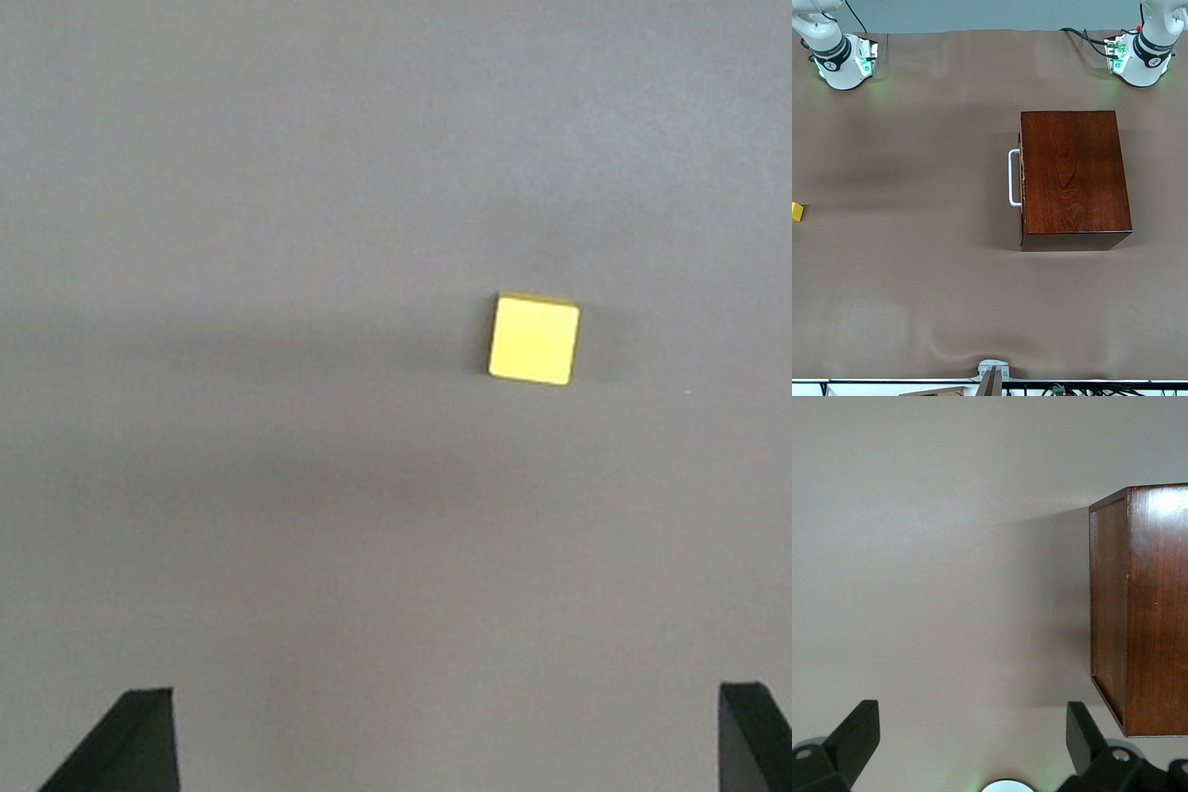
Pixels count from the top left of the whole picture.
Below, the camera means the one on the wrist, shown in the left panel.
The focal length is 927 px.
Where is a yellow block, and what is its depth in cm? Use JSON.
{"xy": [535, 339], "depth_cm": 57.3}
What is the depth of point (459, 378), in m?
0.624
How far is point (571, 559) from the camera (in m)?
0.646
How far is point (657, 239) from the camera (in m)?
0.605
